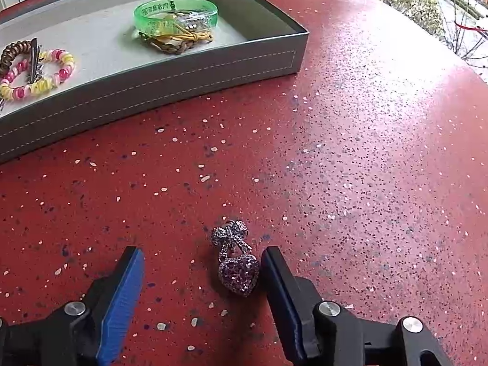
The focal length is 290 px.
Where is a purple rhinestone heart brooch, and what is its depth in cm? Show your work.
Location: (235, 260)
Endpoints: (217, 262), (254, 255)
Apparent size = sqrt((254 - 217)**2 + (262 - 255)**2) = 38 px
Physical size ~ 1.6 cm
Distance from the camera = focal length * physical size / apparent size = 290 * 1.6 / 38 = 12.2 cm
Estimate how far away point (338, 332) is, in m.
0.064
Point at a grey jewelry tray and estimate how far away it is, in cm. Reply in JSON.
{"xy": [124, 102], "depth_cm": 16.7}
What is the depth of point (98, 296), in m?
0.085
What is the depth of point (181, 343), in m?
0.107
